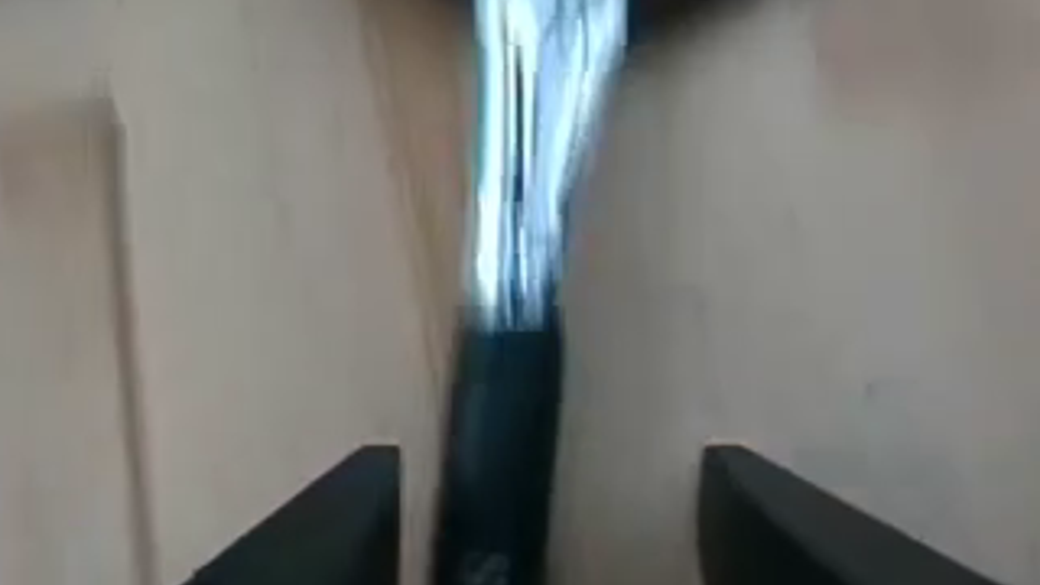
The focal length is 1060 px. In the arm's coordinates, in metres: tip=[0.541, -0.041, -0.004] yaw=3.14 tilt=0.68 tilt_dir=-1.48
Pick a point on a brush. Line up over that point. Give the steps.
Brush: pixel (505, 359)
Where the gripper would land: (557, 492)
Gap right in the image ≈ -0.006 m
Gap up in the image ≈ 0.014 m
Image right, in the arm's axes = (cos(yaw), sin(yaw)) = (cos(3.14), sin(3.14)) = (-1.000, 0.002)
Image up, in the arm's axes = (-sin(yaw), cos(yaw)) = (-0.002, -1.000)
Move = gap right · image right + gap up · image up = -0.006 · (-1.000, 0.002) + 0.014 · (-0.002, -1.000) = (0.006, -0.014) m
New position = tip + move = (0.541, -0.041) + (0.006, -0.014) = (0.547, -0.055) m
Distance to move = √(0.006² + (-0.014)²) = 0.015 m
Already lined up (within 0.02 m)? 0.015 < 0.02, so yes
